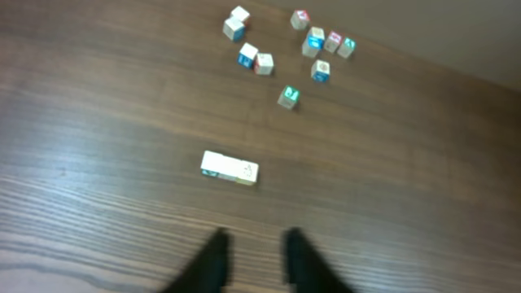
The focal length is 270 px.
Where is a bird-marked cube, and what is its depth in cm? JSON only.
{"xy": [248, 52], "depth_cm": 52.7}
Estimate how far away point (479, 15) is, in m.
0.607
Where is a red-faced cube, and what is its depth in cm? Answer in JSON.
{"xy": [334, 41], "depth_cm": 61.3}
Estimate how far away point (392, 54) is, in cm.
70.1
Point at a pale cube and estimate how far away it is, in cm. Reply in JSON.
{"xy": [234, 28], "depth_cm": 54.1}
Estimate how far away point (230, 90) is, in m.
0.515
